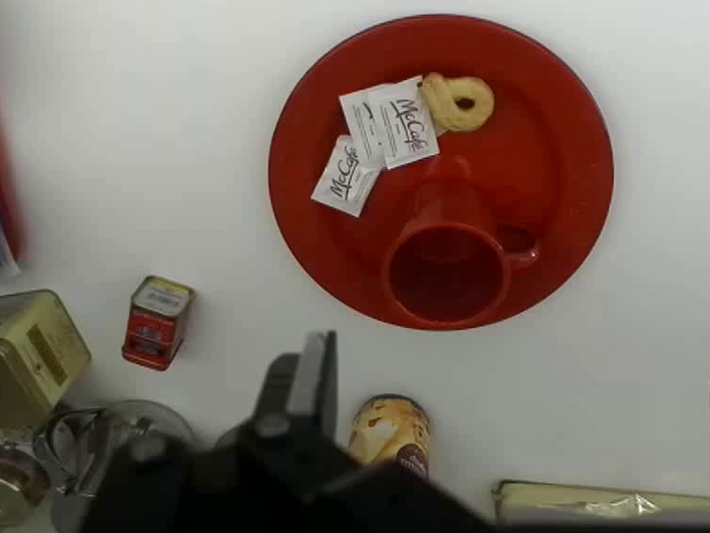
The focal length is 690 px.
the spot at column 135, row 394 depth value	0.678 m.
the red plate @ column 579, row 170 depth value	0.479 m.
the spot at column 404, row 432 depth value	0.576 m.
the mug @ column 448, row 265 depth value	0.516 m.
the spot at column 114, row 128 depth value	0.534 m.
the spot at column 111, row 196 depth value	0.566 m.
